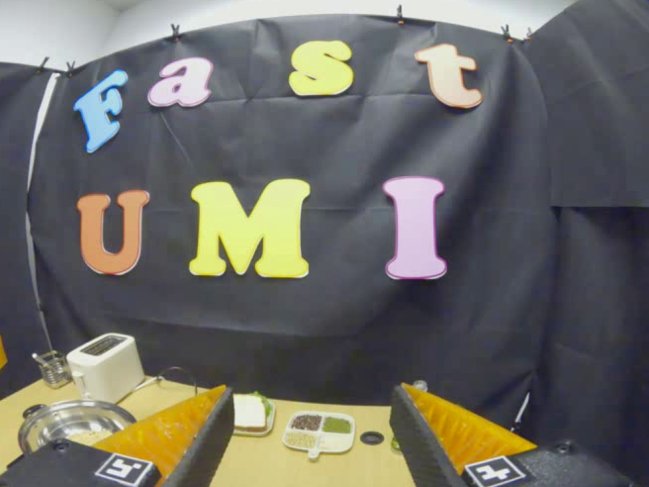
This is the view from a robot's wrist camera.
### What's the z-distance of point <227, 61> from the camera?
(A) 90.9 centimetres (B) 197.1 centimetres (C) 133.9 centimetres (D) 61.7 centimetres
(A)

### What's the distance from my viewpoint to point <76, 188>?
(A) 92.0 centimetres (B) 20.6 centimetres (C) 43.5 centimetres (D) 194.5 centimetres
(A)

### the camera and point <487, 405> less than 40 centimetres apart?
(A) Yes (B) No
(B)

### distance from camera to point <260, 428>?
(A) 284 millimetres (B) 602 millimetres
(B)

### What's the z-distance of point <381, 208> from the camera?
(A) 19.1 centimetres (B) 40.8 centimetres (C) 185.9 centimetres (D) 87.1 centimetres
(D)

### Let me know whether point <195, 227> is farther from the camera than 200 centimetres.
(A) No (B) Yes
(A)

